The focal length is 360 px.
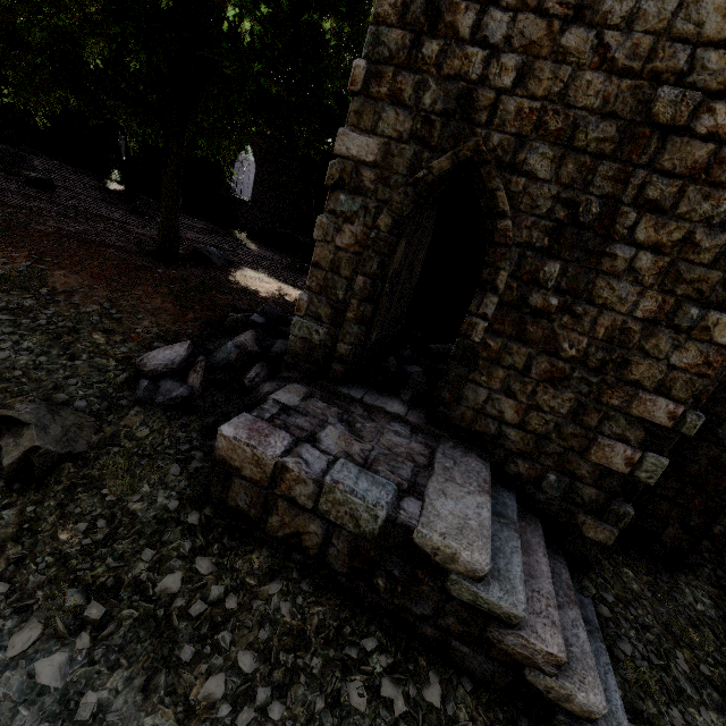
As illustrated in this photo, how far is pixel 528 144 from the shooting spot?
4.70m

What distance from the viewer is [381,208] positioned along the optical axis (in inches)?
215

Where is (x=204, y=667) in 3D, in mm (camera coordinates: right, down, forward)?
(-1545, 2974, 3545)

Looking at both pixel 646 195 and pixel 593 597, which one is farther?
pixel 593 597

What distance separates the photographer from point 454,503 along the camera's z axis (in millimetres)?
4477

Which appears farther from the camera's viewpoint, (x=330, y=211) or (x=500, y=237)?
(x=330, y=211)

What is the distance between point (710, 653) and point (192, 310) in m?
11.0

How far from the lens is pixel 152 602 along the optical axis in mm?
3857

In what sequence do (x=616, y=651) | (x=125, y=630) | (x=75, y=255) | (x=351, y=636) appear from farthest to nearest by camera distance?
(x=75, y=255) > (x=616, y=651) > (x=351, y=636) > (x=125, y=630)

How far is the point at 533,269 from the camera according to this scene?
5.03 m

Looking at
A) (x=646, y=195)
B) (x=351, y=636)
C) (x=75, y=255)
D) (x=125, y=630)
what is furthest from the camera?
(x=75, y=255)

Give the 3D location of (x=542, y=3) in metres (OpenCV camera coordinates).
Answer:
(2.13, -4.26, 4.30)

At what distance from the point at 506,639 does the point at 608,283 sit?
4465 millimetres

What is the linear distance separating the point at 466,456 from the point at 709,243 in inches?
160

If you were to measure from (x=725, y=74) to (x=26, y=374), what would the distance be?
393 inches

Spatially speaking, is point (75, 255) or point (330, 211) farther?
point (75, 255)

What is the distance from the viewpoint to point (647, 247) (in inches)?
180

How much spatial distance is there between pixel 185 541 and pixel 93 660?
1252 mm

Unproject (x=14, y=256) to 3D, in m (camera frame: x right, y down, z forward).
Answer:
(-7.60, -2.31, 7.91)

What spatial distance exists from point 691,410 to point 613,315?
1638 mm

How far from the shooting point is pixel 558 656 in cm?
379

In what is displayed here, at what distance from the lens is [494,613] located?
3.84 metres

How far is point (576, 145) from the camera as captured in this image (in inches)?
179
